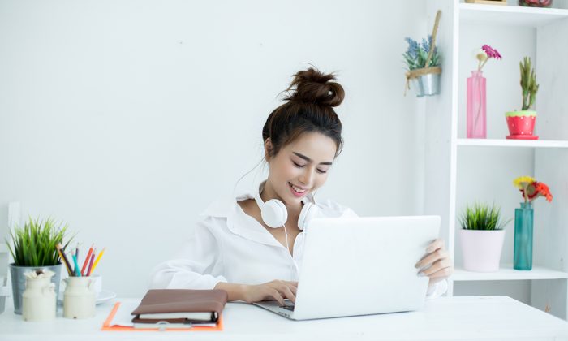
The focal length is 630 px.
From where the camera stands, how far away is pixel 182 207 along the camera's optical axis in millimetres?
2705

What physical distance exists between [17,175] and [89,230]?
363mm

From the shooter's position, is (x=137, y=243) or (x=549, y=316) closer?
(x=549, y=316)

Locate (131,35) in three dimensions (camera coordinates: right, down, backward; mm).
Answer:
(-640, -568, -2635)

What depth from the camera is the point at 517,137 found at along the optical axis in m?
2.66

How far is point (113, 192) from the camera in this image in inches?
104

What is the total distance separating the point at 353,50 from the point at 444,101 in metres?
0.47

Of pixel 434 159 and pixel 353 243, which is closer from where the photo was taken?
pixel 353 243

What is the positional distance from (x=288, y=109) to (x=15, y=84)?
1.24m

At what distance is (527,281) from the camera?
3025 millimetres

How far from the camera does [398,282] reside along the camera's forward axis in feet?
4.70

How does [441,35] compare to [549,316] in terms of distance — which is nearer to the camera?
[549,316]

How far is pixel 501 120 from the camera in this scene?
2.95 meters

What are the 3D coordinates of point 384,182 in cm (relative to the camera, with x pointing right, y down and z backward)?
(46, 5, -285)

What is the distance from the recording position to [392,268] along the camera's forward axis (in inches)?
55.4

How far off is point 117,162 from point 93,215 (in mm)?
242

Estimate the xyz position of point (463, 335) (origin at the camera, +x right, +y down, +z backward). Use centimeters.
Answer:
(37, 34, -130)

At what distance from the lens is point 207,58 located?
2.70 meters

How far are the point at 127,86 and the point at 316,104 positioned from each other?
1001mm

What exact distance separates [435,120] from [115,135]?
1.38 metres

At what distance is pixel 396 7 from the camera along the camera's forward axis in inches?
112
